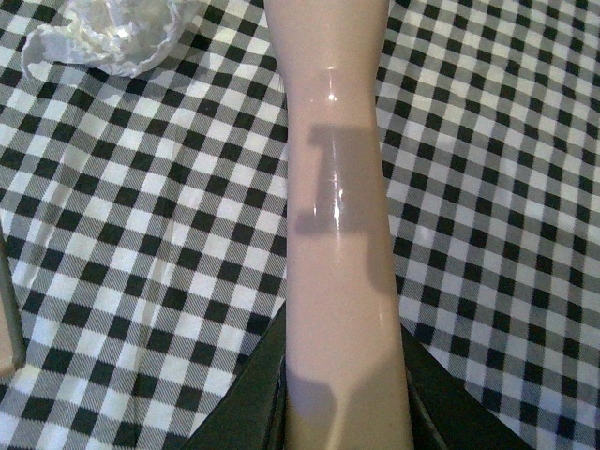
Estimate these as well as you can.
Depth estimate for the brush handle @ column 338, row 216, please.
Roughly 0.080m from the viewpoint.

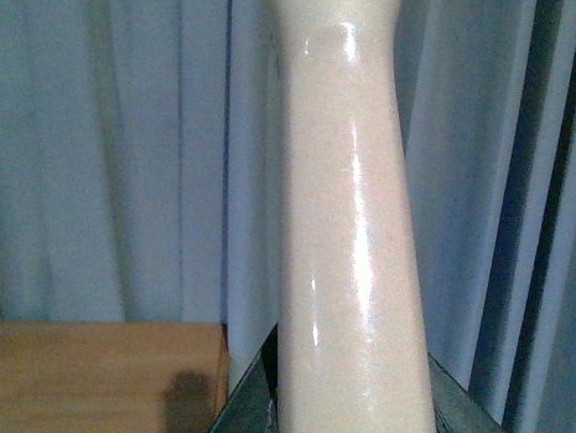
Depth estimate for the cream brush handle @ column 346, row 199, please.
Roughly 0.082m from the viewpoint.

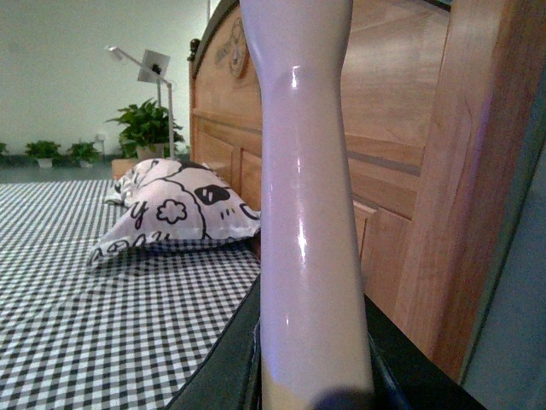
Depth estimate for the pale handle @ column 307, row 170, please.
Roughly 0.085m from the viewpoint.

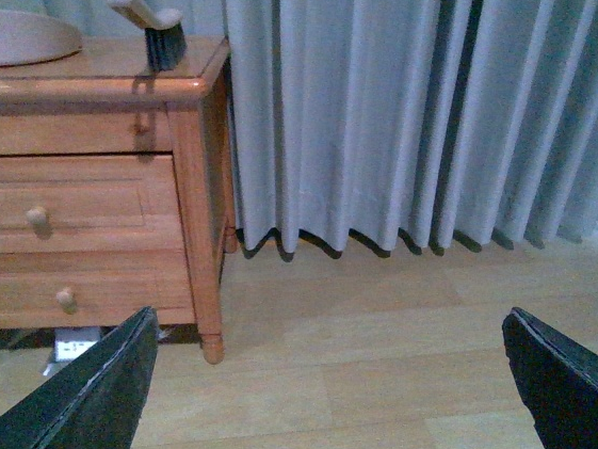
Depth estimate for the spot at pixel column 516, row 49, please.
Roughly 0.806m from the viewpoint.

